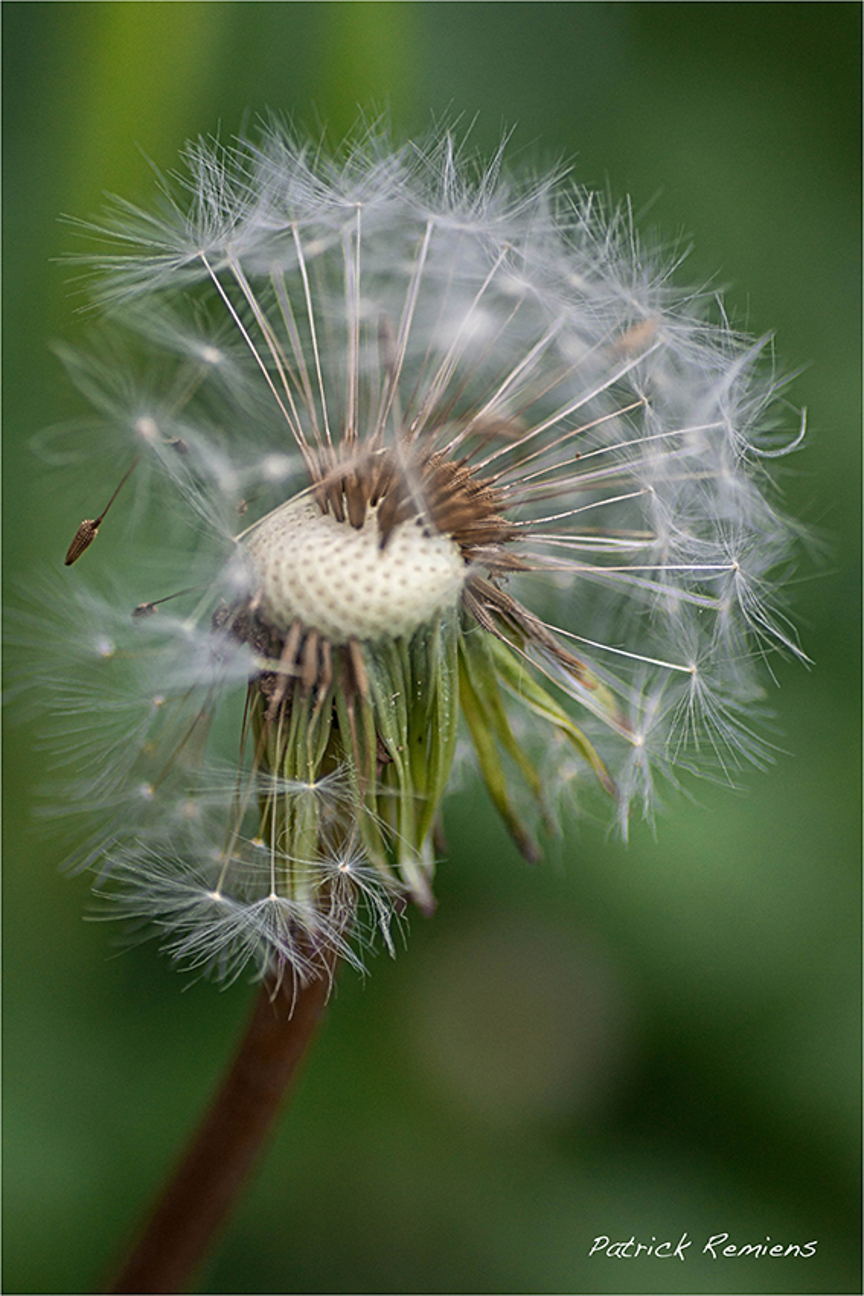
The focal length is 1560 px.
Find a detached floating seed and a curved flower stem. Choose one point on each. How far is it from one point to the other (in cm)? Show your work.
Detached floating seed: pixel (93, 523), depth ≈ 7.8 cm
Curved flower stem: pixel (226, 1139), depth ≈ 8.2 cm
Offset in the image plane ≈ 3.3 cm
Depth offset = 8.2 - 7.8 = 0.4 cm
Total distance = √(offset in the image plane² + depth offset²) = √(3.3² + 0.4²) = 3.3 cm
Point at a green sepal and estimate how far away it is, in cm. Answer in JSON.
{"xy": [492, 735], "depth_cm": 7.9}
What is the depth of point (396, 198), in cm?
8.8
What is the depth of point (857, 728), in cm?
11.2
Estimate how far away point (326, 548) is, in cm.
7.4
